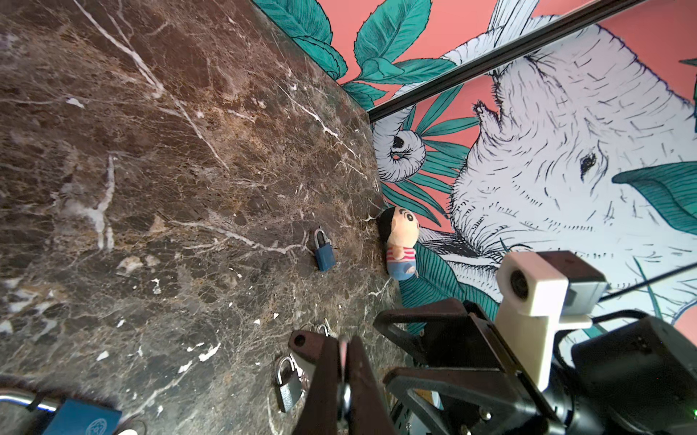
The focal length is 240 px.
> Okay, the point at column 242, row 244 versus the point at column 52, row 386: which one's closer to the camera?
The point at column 52, row 386.
> Estimate the camera's range to the point at column 371, row 17.
20.1 inches.
> Let me know the depth of the point at column 137, row 262.
7.8 inches.
> Work out how far the point at column 160, row 84 is from the camera's viewpoint.
9.6 inches.
> Is the point at column 279, row 64 more in the foreground than the point at column 83, row 272?
No.
> What is the Euclidean distance between the point at column 52, row 386 and the point at column 279, row 64?
17.3 inches.
> how far apart the point at column 137, row 262 and the point at column 371, row 17
22.4 inches.
